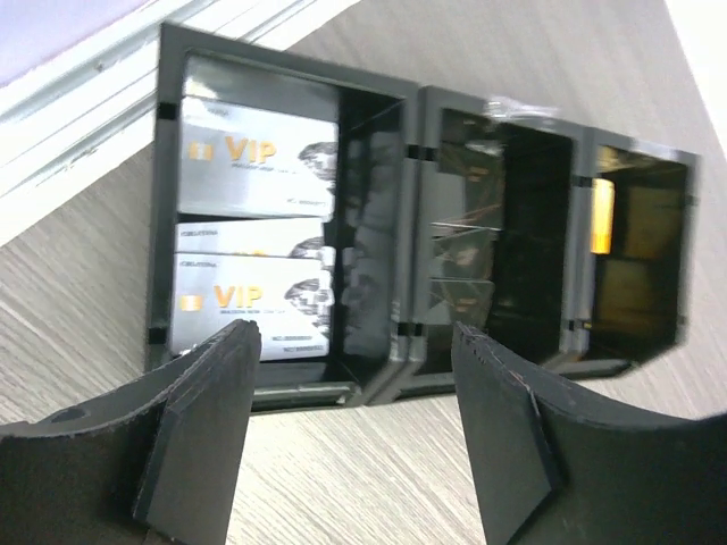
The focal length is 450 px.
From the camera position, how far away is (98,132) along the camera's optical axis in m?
0.23

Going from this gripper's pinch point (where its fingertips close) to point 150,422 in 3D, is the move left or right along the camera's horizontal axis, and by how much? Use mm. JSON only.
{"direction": "left", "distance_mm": 31}

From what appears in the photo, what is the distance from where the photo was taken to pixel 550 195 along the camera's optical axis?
0.932ft

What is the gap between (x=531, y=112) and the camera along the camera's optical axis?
0.821 feet

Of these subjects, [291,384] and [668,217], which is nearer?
[291,384]

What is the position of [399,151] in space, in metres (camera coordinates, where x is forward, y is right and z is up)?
(0.221, 0.017, 0.061)

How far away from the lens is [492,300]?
0.32 meters

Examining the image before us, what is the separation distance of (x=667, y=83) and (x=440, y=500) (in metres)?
0.44

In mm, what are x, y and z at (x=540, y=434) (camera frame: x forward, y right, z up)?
(75, 30, -27)

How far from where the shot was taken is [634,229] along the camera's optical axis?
1.168 ft

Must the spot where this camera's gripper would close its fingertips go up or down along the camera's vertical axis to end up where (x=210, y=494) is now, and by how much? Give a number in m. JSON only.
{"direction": "down", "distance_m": 0.031}

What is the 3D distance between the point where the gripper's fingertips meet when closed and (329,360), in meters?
0.14

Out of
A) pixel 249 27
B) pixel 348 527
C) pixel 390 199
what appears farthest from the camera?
pixel 348 527

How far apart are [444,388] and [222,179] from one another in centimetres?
18.3

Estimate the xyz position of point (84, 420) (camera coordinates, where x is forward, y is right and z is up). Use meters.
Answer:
(0.065, -0.041, -0.022)

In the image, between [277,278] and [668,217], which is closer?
[277,278]

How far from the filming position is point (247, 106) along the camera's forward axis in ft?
0.78

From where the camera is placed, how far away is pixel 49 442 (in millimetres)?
48

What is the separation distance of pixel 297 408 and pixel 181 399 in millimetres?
168

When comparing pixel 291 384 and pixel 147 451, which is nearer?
pixel 147 451

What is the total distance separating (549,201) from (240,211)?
0.19 metres

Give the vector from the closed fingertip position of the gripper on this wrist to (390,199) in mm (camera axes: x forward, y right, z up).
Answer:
(79, 16, 57)

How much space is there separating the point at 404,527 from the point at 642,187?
1.045ft

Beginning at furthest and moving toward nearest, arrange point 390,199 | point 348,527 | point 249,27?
point 348,527
point 249,27
point 390,199

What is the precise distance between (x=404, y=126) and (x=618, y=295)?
0.849 ft

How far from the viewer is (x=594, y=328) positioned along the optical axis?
0.39 m

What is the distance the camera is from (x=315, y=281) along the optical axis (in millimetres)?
274
